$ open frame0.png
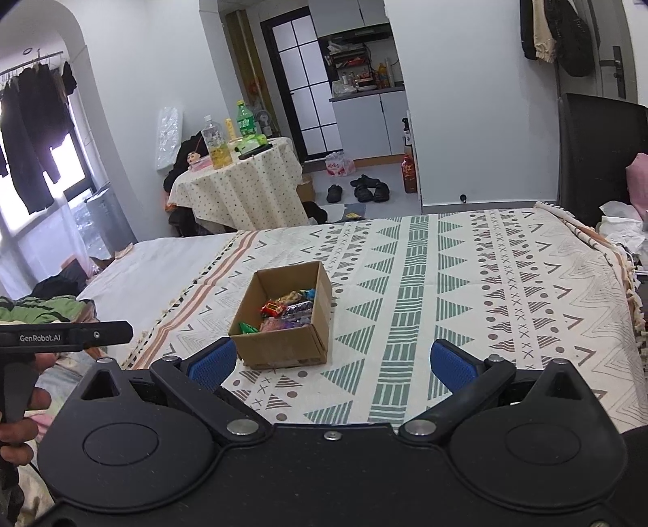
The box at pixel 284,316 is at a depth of 55 centimeters.
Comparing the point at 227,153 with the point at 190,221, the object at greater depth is the point at 190,221.
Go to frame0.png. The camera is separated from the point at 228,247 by 105 centimeters.
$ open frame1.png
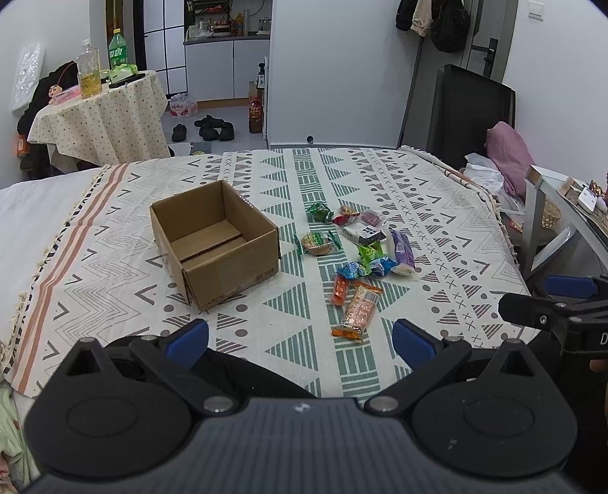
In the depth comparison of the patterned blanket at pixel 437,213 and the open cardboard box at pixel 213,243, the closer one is the open cardboard box.
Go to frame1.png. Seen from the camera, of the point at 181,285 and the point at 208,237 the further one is the point at 208,237.
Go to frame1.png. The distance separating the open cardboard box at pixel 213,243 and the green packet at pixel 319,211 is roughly 23 centimeters.
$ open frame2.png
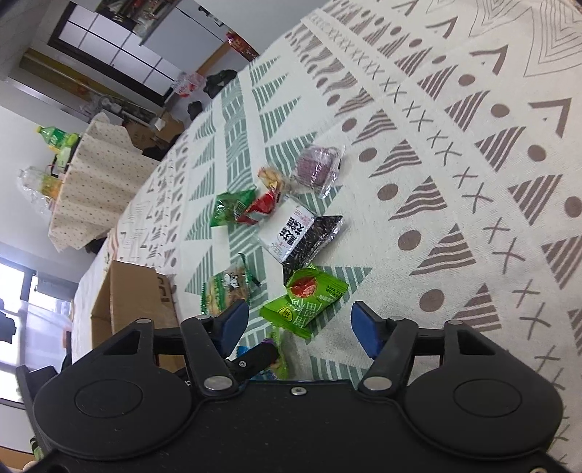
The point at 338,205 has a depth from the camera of 23 centimeters.
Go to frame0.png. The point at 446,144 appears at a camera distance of 161 centimeters.
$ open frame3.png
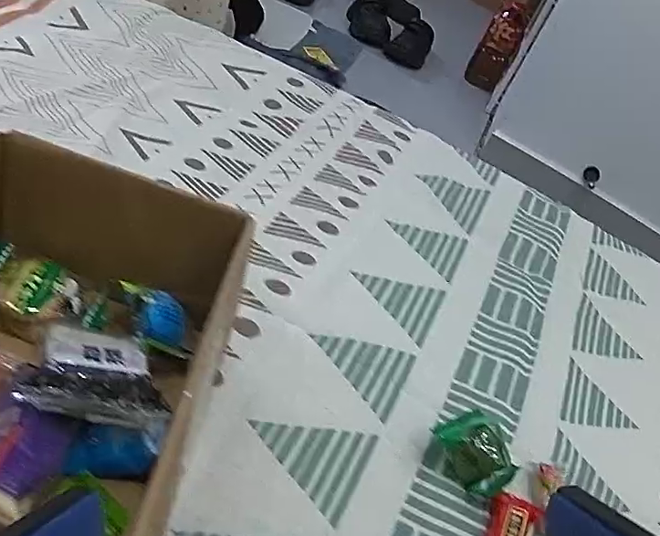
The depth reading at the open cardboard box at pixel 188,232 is 36 centimeters.
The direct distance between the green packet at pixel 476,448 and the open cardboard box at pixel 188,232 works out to 21 centimeters.
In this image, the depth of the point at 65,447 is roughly 28 centimeters.
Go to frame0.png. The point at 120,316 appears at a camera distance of 84 centimeters.
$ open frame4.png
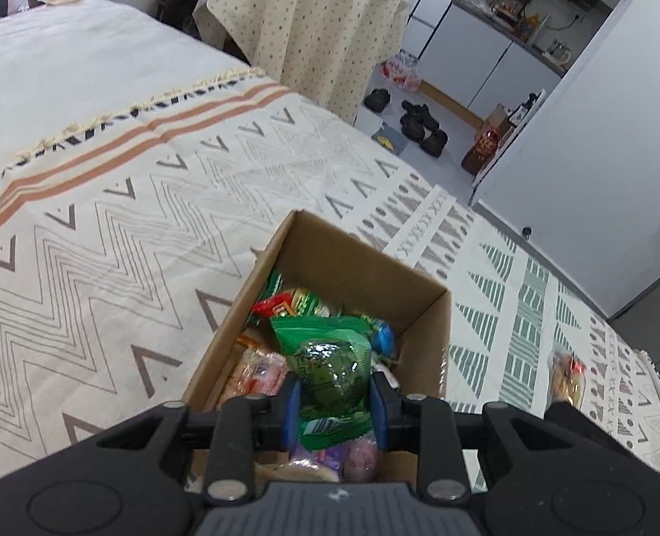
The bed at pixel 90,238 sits 32 centimeters from the camera.
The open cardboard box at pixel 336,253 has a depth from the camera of 32 centimeters.
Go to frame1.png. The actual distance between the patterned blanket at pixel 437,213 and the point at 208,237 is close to 54 centimeters.
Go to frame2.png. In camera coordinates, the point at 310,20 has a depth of 38 centimeters.
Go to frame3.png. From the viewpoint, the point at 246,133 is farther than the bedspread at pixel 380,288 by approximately 10 centimeters.
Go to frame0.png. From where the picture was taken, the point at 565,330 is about 40 centimeters away.
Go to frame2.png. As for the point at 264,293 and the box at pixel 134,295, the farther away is the box at pixel 134,295.
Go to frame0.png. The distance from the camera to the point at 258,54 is 290 centimeters.
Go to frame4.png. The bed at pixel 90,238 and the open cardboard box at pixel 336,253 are 25 centimeters apart.
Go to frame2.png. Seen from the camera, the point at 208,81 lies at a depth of 173 centimeters.
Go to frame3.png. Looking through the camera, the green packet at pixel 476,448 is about 38 centimeters away.
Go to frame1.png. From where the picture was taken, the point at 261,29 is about 232 centimeters away.
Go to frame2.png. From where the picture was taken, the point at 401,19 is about 24 centimeters away.
